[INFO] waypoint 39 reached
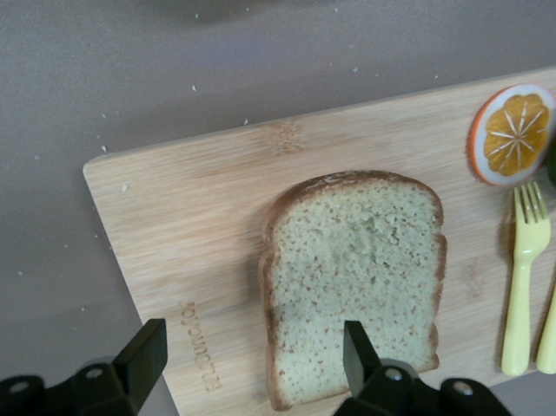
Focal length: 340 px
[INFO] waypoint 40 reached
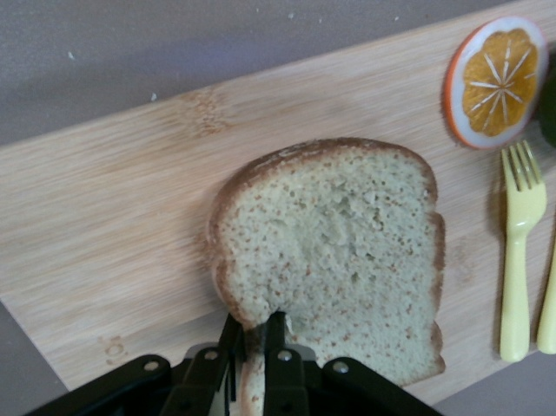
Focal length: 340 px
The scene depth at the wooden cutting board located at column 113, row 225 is 133 mm.
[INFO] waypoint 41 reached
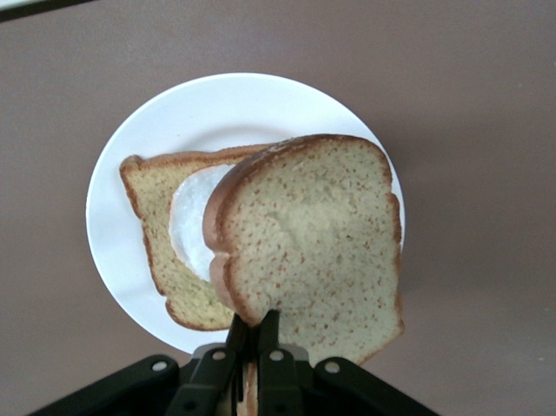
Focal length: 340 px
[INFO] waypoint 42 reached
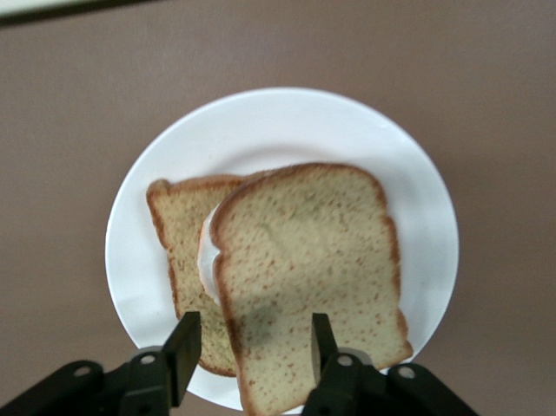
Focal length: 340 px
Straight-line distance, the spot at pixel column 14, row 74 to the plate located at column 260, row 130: 165 mm.
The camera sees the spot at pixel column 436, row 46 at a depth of 219 mm.
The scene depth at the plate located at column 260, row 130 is 204 mm.
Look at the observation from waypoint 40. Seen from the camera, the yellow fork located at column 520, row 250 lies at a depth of 198 mm.
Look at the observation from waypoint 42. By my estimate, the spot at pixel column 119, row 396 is 103 mm from the camera.
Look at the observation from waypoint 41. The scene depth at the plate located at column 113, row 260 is 237 mm.
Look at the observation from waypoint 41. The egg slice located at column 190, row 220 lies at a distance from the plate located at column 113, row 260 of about 70 mm.
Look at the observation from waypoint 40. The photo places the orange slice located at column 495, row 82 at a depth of 155 mm.
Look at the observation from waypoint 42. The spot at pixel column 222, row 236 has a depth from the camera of 188 mm.
